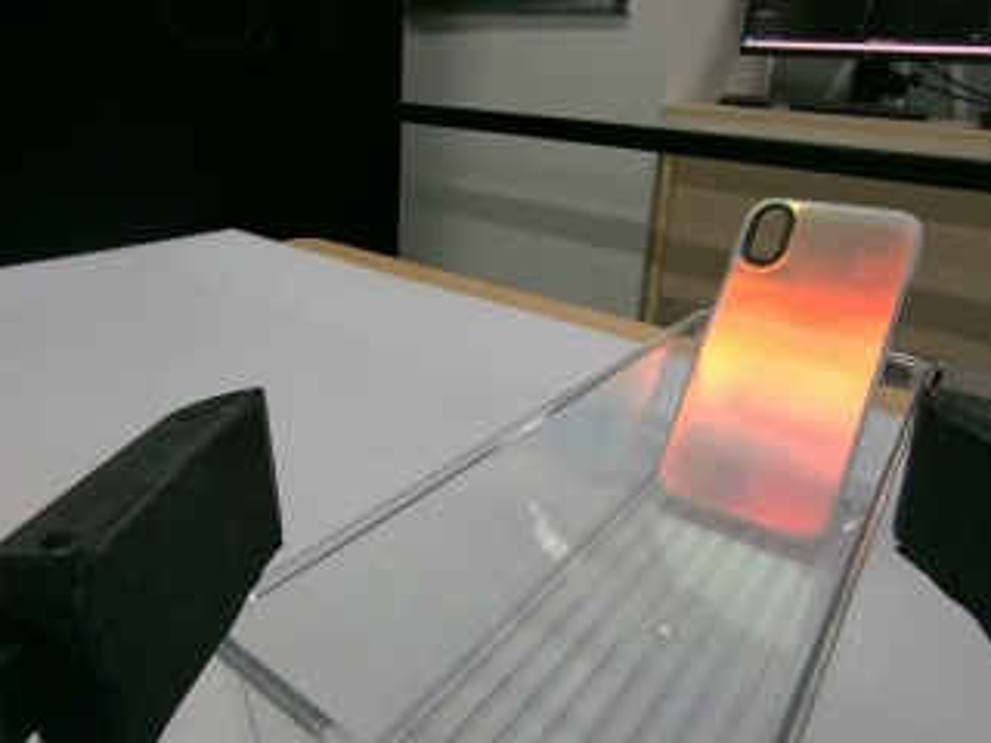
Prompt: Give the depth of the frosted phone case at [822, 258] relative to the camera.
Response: 0.290 m.

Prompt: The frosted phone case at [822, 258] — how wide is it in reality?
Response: 0.067 m.

